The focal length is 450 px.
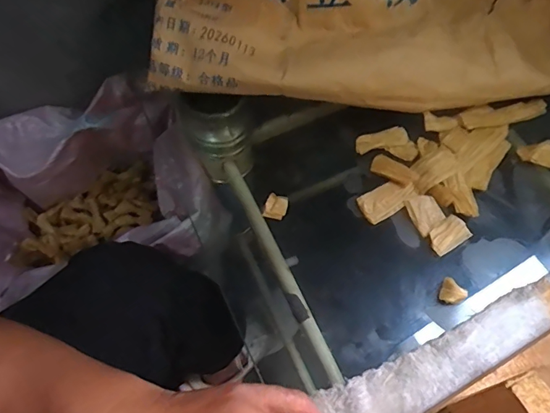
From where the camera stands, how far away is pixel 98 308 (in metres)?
0.41

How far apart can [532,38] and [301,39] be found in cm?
22.8

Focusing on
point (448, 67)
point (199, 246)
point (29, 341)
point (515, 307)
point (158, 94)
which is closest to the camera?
point (29, 341)

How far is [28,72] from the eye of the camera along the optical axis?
1.866ft

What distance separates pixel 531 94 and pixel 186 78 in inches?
13.56

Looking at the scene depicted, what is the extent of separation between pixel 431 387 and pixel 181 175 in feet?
1.40

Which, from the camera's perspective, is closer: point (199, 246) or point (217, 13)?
point (217, 13)

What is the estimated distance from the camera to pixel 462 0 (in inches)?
17.51

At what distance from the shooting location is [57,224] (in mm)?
657

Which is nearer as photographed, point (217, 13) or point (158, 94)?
point (217, 13)

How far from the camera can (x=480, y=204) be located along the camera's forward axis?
1.366ft

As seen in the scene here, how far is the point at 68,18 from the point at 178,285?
35.7 centimetres

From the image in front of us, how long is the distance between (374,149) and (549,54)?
19.9 cm

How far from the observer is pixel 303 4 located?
45.5 cm

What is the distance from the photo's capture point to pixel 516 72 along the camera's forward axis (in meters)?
0.43

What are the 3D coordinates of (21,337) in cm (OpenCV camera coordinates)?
(-17.8, 9.2, 31.3)

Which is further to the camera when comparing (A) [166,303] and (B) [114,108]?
(B) [114,108]

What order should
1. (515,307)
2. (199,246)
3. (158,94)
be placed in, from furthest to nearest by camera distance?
1. (158,94)
2. (199,246)
3. (515,307)

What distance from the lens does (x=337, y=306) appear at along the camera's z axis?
32.36 inches

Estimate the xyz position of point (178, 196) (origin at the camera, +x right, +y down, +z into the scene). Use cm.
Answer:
(-13.6, -1.4, 62.8)

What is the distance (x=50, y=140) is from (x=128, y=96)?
0.385 feet

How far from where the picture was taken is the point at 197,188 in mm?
527

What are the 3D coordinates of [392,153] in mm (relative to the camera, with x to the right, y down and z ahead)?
(116, -52, 439)
